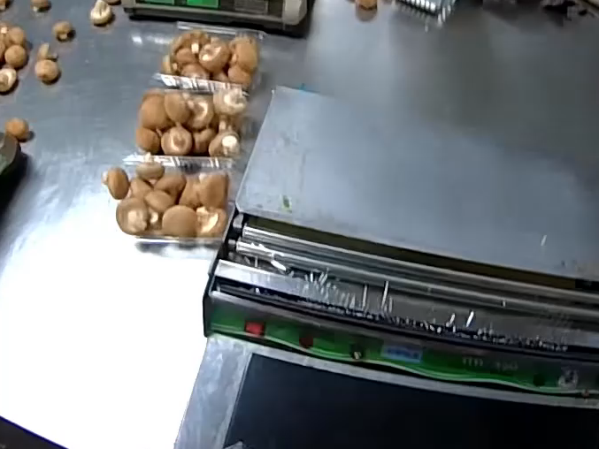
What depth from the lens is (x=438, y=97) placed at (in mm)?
836

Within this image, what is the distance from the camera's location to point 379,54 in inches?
34.96

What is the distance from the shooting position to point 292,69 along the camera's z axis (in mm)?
888

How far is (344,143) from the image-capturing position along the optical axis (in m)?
0.599

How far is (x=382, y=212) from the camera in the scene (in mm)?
559

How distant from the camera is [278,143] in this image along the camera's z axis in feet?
1.943

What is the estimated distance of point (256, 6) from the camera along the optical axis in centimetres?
84.6

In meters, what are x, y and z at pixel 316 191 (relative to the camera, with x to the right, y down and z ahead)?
(0.018, -0.034, 0.566)

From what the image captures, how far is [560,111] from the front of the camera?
827 millimetres

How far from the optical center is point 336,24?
36.06 inches
